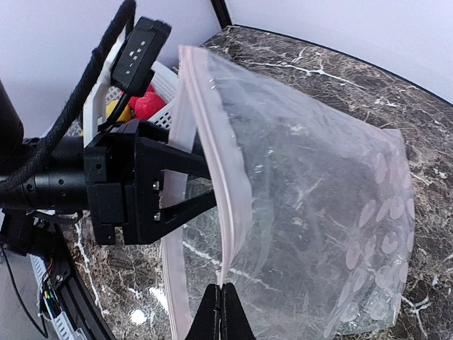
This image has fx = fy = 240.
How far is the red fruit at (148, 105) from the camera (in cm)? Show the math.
Actual size ≈ 5.9 cm
Edges: (136, 115), (159, 96)
Size in pixels = √((159 - 136)² + (115 - 96)²) = 30 px
Distance from the camera = focal length × actual size / size in pixels = 240 × 5.9 / 30 = 47.2 cm
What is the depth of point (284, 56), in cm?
49.9
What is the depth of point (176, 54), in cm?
64.7
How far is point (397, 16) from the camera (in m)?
0.31
